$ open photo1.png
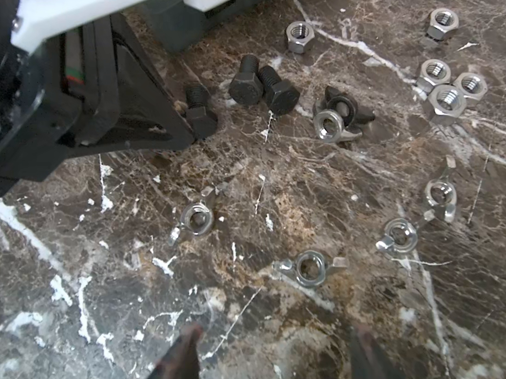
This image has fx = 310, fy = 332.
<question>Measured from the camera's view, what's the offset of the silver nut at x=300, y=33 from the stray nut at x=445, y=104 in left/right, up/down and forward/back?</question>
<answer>left: 10.1 cm, up: 5.9 cm, forward: 2.8 cm</answer>
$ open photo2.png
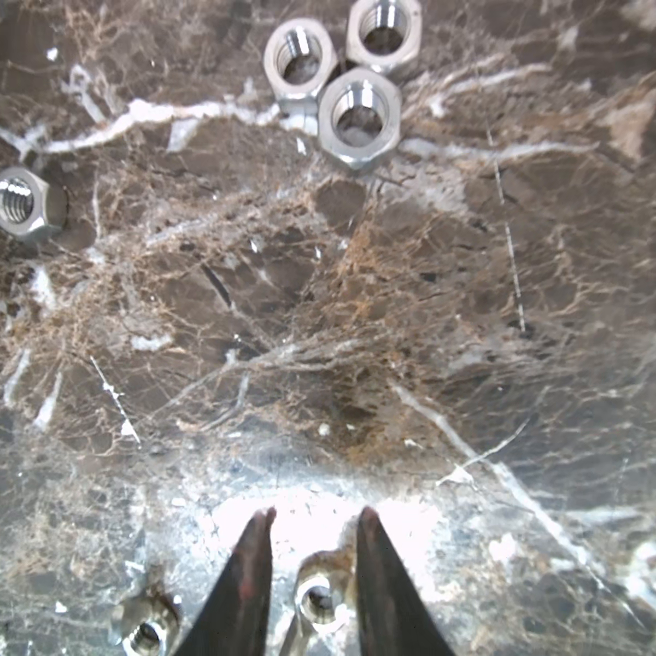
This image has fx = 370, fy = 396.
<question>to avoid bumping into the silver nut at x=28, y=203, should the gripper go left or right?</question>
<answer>right</answer>
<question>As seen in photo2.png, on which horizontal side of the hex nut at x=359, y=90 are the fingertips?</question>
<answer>left</answer>
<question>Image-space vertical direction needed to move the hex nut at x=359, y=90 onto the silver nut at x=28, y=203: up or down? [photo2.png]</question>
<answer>down</answer>
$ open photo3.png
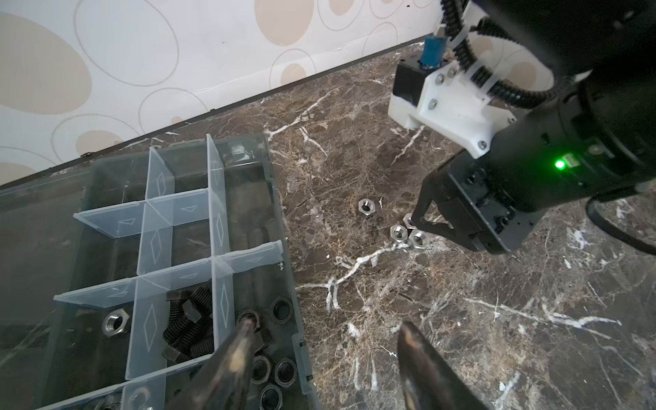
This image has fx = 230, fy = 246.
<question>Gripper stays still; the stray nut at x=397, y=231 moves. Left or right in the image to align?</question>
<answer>left</answer>
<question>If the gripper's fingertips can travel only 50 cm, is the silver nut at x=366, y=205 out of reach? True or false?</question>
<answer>false</answer>
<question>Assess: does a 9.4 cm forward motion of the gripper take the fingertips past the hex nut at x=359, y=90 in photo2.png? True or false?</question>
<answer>true</answer>
